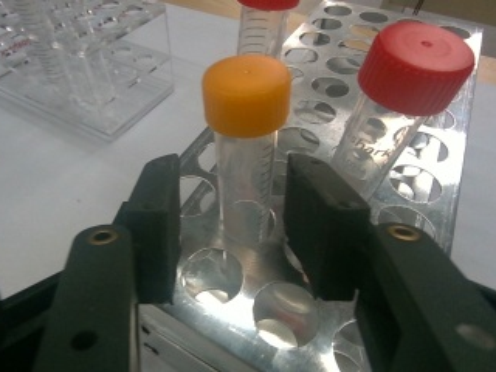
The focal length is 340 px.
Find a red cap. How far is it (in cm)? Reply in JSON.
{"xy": [417, 65], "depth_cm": 6.8}
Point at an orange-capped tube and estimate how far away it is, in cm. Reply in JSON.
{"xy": [247, 81], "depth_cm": 6.4}
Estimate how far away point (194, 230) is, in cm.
11.4
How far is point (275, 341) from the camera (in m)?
0.09
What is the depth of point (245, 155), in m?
0.07
